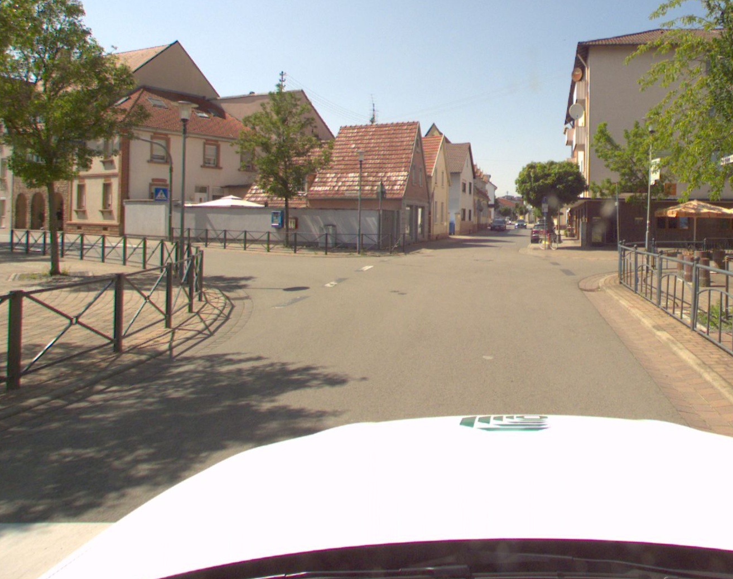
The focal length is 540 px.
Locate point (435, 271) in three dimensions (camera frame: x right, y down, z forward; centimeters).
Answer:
(214, -49, 1609)

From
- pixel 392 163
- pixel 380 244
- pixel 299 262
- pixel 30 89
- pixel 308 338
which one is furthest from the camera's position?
pixel 392 163

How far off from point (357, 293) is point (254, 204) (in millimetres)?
23434

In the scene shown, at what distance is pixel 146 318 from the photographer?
410 inches

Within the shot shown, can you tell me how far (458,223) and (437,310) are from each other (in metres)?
40.3

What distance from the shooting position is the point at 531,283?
43.5 ft

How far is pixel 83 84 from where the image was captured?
17.6 m

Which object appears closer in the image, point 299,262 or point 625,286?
point 625,286

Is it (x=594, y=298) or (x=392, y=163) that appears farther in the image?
(x=392, y=163)

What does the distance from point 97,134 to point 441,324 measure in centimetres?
1297

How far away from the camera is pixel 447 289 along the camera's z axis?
495 inches

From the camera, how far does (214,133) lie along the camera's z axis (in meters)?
42.4

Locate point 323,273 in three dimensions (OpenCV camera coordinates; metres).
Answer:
(-1.12, -0.51, 17.12)

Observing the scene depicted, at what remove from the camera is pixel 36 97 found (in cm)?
1488

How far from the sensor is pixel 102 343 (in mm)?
8331

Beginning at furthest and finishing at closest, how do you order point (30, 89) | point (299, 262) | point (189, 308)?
point (299, 262)
point (30, 89)
point (189, 308)

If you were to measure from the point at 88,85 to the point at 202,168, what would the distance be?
24.3 metres

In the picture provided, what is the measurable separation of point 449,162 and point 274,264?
81.3 feet

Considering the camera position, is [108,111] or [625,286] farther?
[108,111]

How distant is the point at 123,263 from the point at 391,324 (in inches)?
648

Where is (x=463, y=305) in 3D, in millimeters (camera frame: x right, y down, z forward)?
(1872, 308, 10189)

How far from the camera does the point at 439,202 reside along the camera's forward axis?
40.4 m

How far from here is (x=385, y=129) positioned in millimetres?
34487
